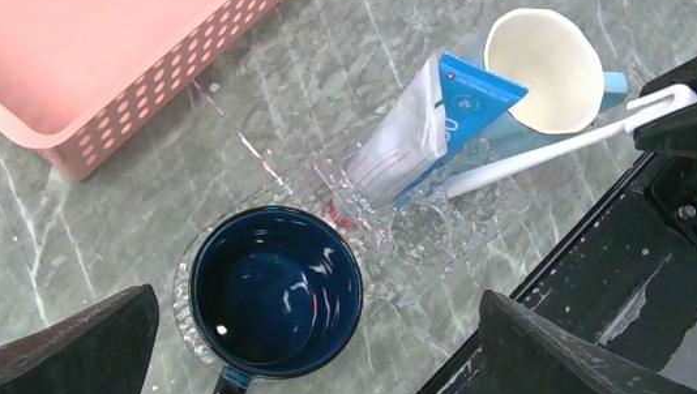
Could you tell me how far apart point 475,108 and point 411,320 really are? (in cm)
16.5
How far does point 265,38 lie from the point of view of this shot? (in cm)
43.1
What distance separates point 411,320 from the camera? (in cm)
39.1
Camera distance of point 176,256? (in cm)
36.3
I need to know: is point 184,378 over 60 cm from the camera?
No.
